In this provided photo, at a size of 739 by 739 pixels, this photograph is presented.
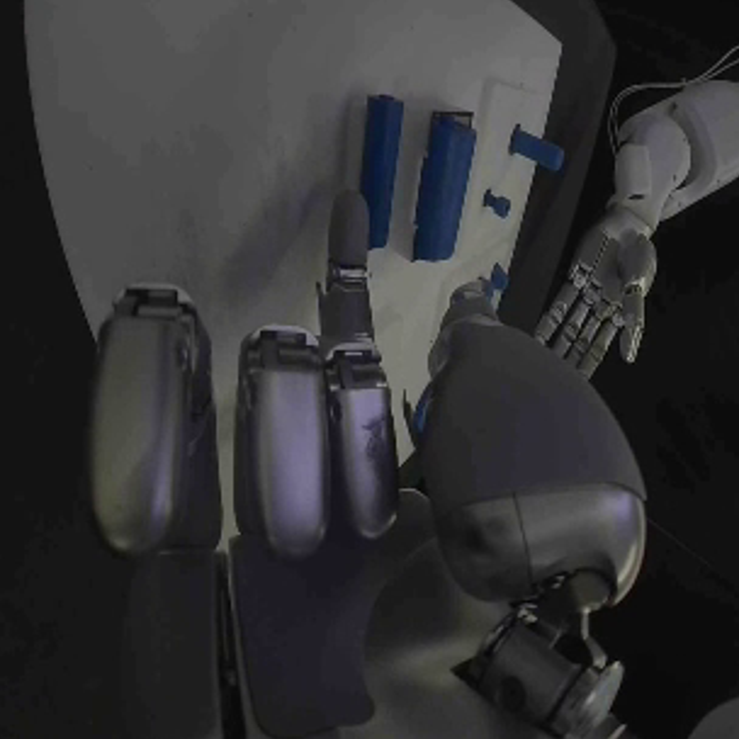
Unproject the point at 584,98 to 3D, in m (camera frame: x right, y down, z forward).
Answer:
(0.317, -0.311, 0.346)

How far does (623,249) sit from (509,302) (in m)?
0.179

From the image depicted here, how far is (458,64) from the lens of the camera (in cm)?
15.2

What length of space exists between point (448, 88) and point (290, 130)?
0.105 metres

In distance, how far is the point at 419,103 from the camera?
0.485 ft

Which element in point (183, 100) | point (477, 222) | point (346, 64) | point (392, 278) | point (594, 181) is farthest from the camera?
point (594, 181)

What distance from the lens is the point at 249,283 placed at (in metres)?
0.134

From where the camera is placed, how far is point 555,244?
54.1 cm

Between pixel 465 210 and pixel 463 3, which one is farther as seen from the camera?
pixel 465 210

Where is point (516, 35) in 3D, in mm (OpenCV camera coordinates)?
(109, -197, 175)

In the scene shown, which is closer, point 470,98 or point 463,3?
point 463,3

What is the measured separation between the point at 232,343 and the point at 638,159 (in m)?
0.449

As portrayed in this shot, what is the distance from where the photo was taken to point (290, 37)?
0.300 ft

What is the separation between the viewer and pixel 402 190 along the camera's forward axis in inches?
6.04

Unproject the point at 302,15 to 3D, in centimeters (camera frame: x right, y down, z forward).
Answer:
(-2.7, -10.2, 9.0)

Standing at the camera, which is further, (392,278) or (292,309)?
(392,278)

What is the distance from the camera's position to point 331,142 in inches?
5.00

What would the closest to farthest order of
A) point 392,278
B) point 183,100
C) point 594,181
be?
point 183,100, point 392,278, point 594,181

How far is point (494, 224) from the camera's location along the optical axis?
0.277 m

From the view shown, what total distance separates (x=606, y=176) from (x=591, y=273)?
1.342 ft

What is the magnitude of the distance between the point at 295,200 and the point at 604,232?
363 mm

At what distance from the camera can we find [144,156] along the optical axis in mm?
81

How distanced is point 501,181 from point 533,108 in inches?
2.82
